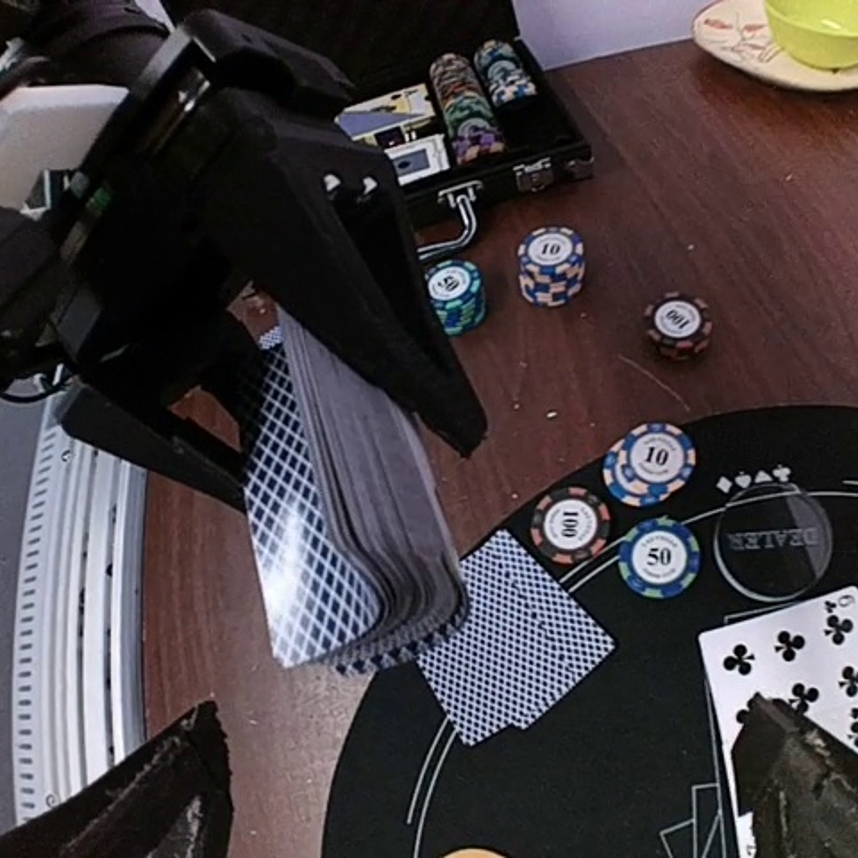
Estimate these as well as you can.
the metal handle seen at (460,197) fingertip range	38.5 centimetres
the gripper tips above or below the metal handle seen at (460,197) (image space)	below
